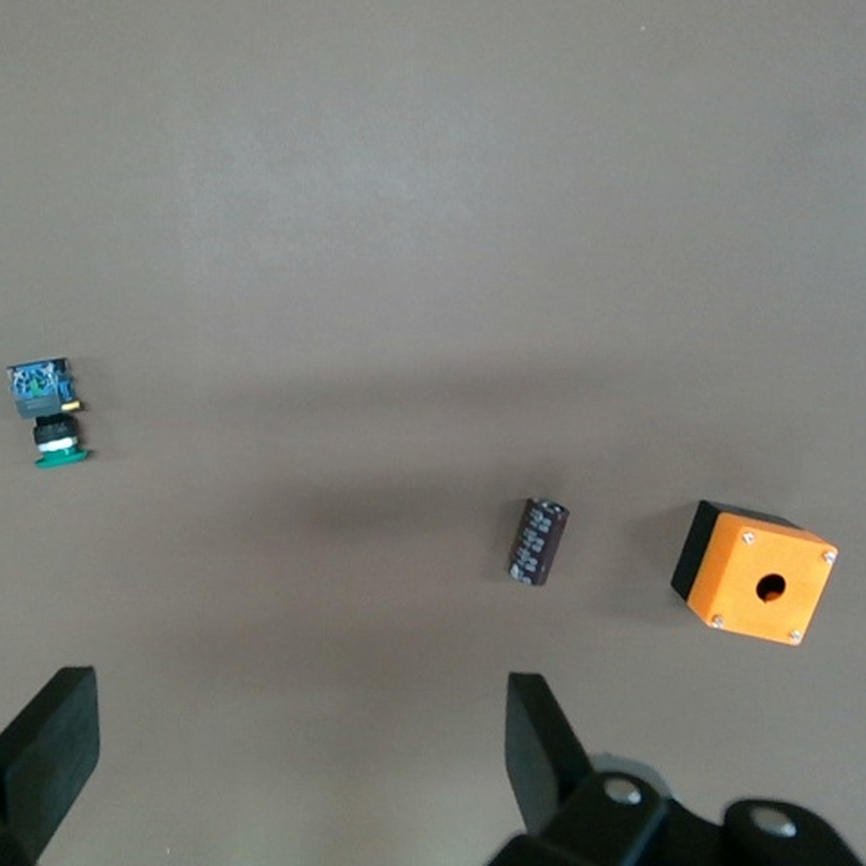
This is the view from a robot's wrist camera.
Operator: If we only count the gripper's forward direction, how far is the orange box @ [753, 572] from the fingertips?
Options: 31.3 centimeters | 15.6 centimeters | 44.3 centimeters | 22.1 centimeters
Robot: 31.3 centimeters
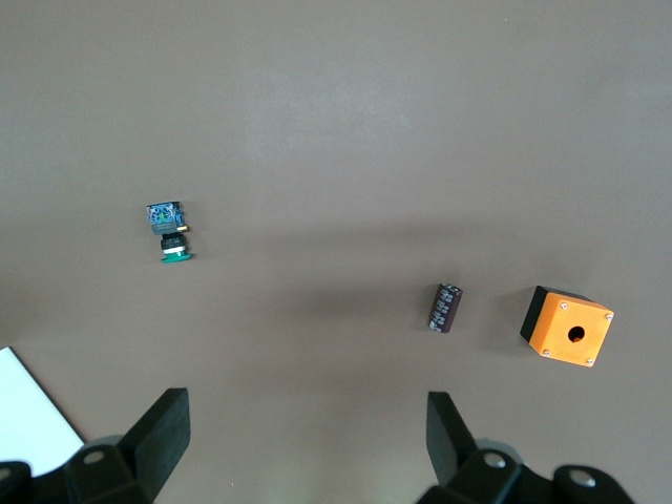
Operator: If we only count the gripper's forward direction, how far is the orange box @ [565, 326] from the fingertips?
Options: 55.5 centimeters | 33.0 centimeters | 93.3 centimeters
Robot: 33.0 centimeters
